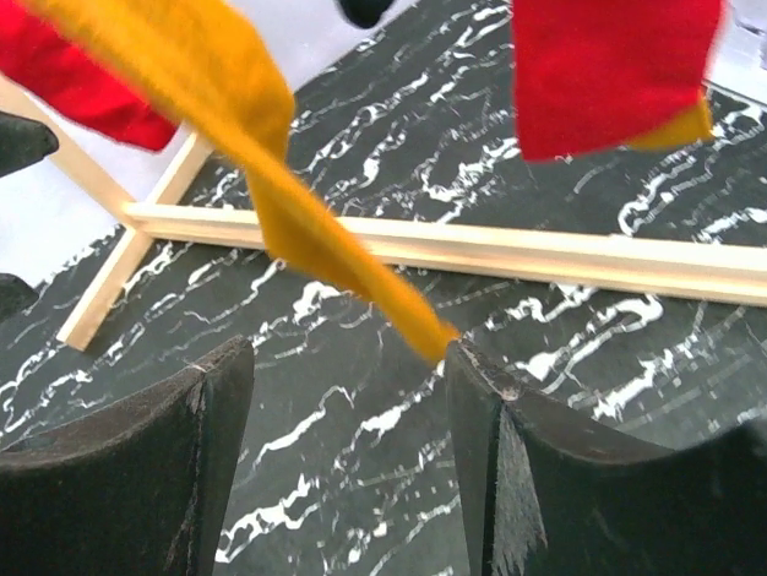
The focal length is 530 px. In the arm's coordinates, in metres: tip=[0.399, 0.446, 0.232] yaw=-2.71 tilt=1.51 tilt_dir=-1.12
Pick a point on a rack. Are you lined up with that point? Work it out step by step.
Rack: pixel (588, 250)
Spot straight below the gripper: (480, 516)
Offset right in the image ≈ 0.094 m
Offset up in the image ≈ 0.134 m
Image right, in the arm's axes = (cos(yaw), sin(yaw)) = (cos(-2.71), sin(-2.71)) = (-0.908, -0.418)
Image up, in the arm's axes = (-sin(yaw), cos(yaw)) = (0.418, -0.908)
Move = offset right × image right + offset up × image up = 0.094 × (-0.908, -0.418) + 0.134 × (0.418, -0.908) = (-0.029, -0.161) m
Target = tip + move = (0.399, 0.446) + (-0.029, -0.161) = (0.370, 0.285) m
Distance to move = √((-0.029)² + (-0.161)²) = 0.164 m
Lined up (within 0.02 m)? 0.164 ≥ 0.02, so no
